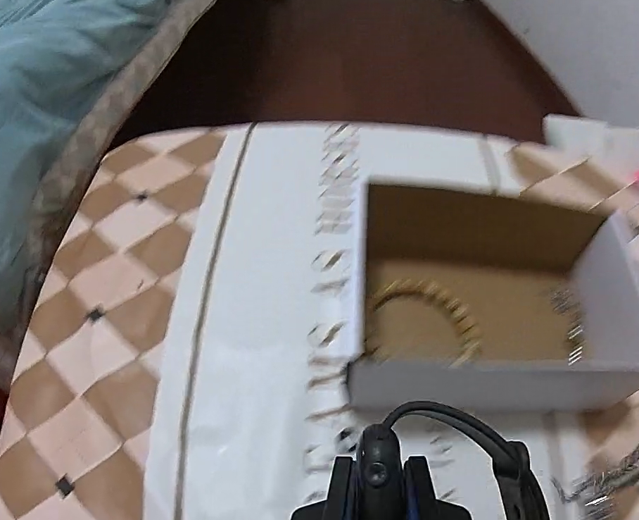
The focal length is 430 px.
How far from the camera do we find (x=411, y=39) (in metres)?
1.580

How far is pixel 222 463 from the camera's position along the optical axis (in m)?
0.219

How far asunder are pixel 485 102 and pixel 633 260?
1.238 meters

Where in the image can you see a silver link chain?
[631,473]

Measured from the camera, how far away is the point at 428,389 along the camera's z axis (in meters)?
0.209

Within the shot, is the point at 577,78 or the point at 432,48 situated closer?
the point at 577,78

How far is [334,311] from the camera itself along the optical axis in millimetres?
280

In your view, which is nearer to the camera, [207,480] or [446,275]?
[207,480]

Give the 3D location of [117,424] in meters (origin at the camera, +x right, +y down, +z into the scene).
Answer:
(-0.128, 0.094, 0.234)

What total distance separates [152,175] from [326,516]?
0.357m

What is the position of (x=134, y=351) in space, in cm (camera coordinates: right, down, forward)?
(-12.4, 5.5, 26.4)

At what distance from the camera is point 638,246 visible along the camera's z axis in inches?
12.66

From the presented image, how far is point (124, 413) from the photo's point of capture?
23.8 cm

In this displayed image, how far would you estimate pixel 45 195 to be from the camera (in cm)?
39.6

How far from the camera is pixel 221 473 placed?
21.6 centimetres

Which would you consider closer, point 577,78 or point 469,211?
point 469,211

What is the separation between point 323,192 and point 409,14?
1.877m

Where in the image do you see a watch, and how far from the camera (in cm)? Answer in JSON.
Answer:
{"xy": [515, 477], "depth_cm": 10.0}

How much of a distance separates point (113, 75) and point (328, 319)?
47.7 cm
